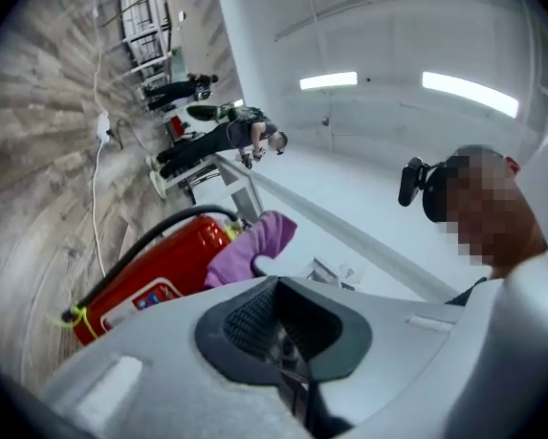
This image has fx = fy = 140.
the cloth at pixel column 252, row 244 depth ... 0.2 metres
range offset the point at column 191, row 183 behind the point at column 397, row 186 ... 1.2 metres
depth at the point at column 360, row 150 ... 2.3 metres
